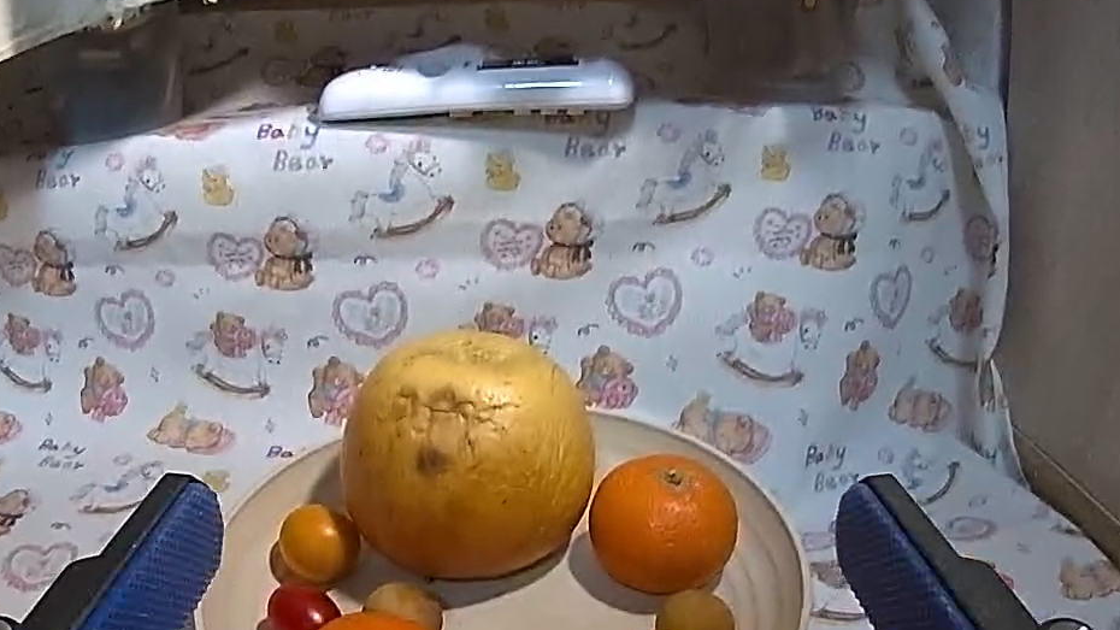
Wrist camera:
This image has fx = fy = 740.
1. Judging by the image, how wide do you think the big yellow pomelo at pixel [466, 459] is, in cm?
8.2 centimetres
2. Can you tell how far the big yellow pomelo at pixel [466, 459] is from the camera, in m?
0.211 metres
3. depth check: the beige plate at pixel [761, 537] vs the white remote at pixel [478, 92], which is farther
the white remote
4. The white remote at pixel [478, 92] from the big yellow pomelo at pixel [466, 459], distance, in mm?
164 millimetres
